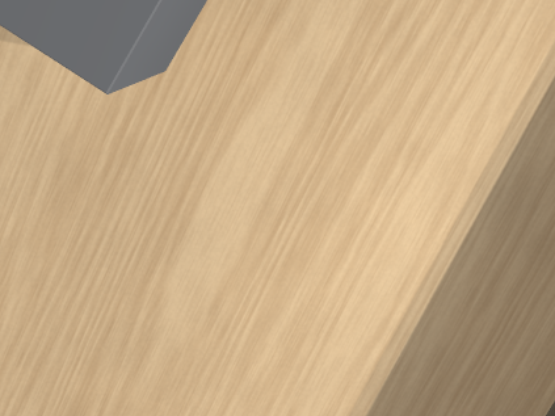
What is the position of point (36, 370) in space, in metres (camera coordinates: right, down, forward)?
(-0.056, 0.038, 0.247)

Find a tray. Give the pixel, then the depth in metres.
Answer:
[291,232], 0.230 metres

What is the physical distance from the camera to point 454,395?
23.3 cm

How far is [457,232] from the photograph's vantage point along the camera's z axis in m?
0.224

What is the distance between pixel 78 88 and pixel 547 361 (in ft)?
0.393

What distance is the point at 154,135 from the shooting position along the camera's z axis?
230mm

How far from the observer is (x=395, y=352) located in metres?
0.233

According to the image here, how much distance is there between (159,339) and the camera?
0.789 ft

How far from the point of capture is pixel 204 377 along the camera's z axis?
241 millimetres

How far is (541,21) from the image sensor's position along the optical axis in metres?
0.211

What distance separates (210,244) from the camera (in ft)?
0.766

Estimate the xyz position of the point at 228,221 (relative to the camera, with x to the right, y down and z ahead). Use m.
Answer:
(-0.011, 0.003, 0.232)
